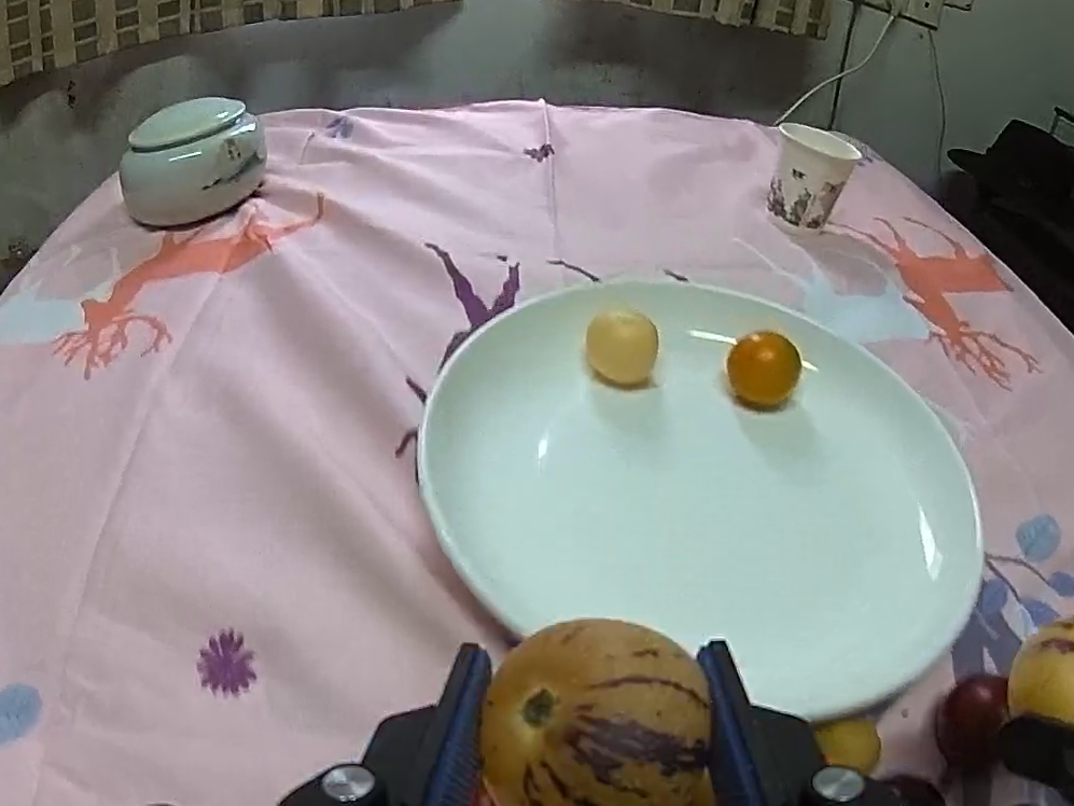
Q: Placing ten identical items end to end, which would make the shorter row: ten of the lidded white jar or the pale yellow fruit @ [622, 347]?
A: the pale yellow fruit
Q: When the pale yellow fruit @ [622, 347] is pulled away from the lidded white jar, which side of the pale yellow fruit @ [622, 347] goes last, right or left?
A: left
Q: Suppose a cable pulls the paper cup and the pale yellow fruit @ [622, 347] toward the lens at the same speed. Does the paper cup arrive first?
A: no
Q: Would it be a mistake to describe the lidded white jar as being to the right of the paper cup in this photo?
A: yes
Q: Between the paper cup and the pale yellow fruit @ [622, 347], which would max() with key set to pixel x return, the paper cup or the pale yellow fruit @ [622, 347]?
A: the paper cup
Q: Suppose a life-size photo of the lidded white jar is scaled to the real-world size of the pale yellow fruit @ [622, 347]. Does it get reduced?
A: yes
